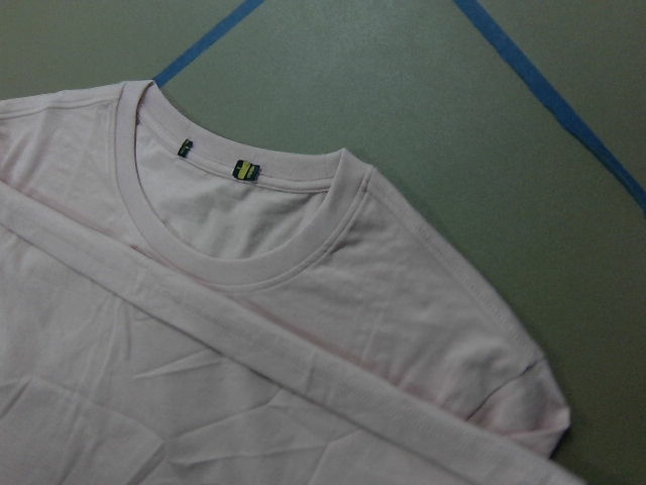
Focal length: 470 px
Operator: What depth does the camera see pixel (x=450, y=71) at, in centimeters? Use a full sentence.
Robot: The range from the camera to pixel (x=450, y=71) is 27.2 centimeters.
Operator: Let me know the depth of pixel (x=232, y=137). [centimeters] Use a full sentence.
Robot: Pixel (x=232, y=137) is at a depth of 30.5 centimeters.
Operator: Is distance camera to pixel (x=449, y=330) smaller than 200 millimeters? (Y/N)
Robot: N
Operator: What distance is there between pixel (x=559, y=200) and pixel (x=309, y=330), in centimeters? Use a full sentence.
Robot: A string stretched from pixel (x=559, y=200) to pixel (x=309, y=330) would measure 15.4 centimeters.
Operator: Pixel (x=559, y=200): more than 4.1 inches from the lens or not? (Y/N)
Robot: Y
